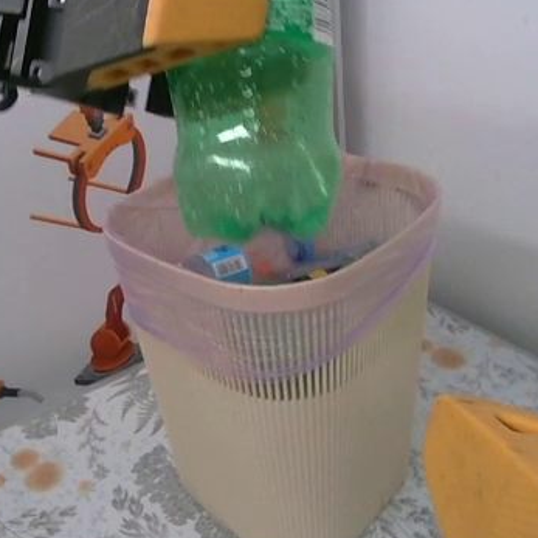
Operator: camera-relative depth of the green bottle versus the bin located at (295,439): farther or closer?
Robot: closer
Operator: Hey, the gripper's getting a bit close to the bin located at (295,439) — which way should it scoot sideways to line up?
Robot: right
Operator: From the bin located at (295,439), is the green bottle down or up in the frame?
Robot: up
